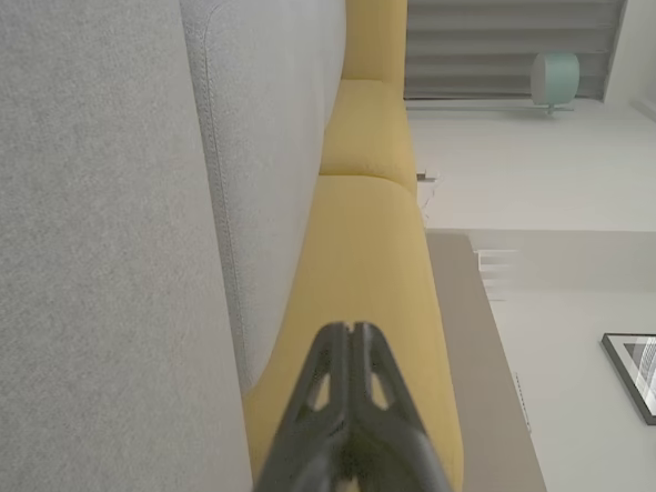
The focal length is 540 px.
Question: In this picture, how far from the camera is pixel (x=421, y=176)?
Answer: Estimated at 8.5 feet.

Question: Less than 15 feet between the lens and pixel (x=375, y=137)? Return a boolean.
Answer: true

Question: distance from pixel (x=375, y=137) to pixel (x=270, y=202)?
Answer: Roughly 4.4 feet.

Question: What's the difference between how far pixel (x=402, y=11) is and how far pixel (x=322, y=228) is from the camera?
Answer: 4.6 feet.

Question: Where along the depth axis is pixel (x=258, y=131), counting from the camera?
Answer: 2.3 feet, roughly.

